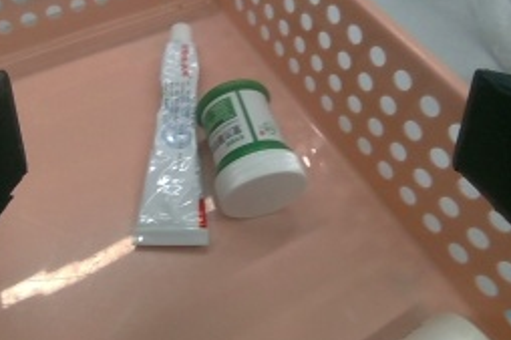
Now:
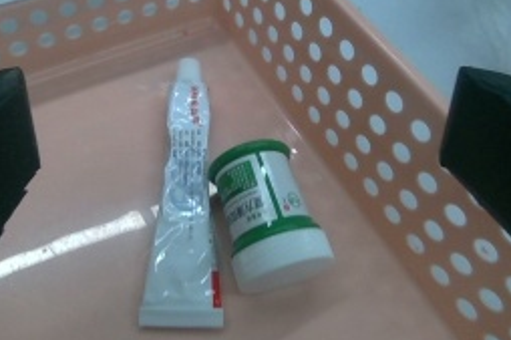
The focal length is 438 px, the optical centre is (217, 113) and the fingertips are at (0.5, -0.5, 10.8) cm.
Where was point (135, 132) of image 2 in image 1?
[132, 89]
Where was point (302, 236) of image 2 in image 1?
[275, 155]
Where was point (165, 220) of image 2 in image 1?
[157, 156]
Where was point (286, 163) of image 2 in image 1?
[264, 101]
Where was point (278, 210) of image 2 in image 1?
[254, 134]
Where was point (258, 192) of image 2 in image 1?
[236, 121]
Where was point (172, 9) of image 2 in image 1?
out of view
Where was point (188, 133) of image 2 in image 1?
[178, 84]
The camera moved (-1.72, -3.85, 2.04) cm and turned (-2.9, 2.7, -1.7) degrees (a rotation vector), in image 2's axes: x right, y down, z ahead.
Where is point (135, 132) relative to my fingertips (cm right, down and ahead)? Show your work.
Match in image 1: (132, 89)
Lens distortion: small
Without the rotation = (132, 89) rotated by (2.9, -2.7, 1.7) degrees = (111, 63)
Parallax in y = 63 - 132 = -69 px
Pixels from centre = 63 - 113 = -50 px
Depth = (focal length * move down - pixels from centre * move ahead) / parallax = (438 * (-3.85) - (-50) * 2.04) / (-69) = (-1686.3 - (-102)) / (-69) = -1584.3 / (-69) = 23.0 cm
Right of the camera = (x - centre x) * depth / focal length = (135 - 217) * 23.0 / 438 = -4.3 cm
Down from the camera = (y - centre y) * depth / focal length = (132 - 113) * 23.0 / 438 = 1.0 cm
Offset = (right, down, depth) - fingertips = (-4.3, 1.0, 23.0) - (0.5, -0.5, 10.8) = (-4.8, 1.5, 12.2) cm
If I closed now, would that point be between the fingertips? no
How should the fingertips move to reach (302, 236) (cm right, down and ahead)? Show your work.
Match in image 1: (275, 155)
Lens distortion: small
Without the rotation = (275, 155) rotated by (2.9, -2.7, 1.7) degrees = (253, 134)
Parallax in y = 134 - 236 = -102 px
Pixels from centre = 134 - 113 = 21 px
Depth = (focal length * move down - pixels from centre * move ahead) / parallax = (438 * (-3.85) - 21 * 2.04) / (-102) = (-1686.3 - 42.84) / (-102) = -1729.14 / (-102) = 17.0 cm
Right of the camera = (x - centre x) * depth / focal length = (302 - 217) * 17.0 / 438 = 3.3 cm
Down from the camera = (y - centre y) * depth / focal length = (236 - 113) * 17.0 / 438 = 4.8 cm
Offset = (right, down, depth) - fingertips = (3.3, 4.8, 17.0) - (0.5, -0.5, 10.8) = (2.8, 5.3, 6.2) cm
If I closed now, would that point be between the fingertips? no
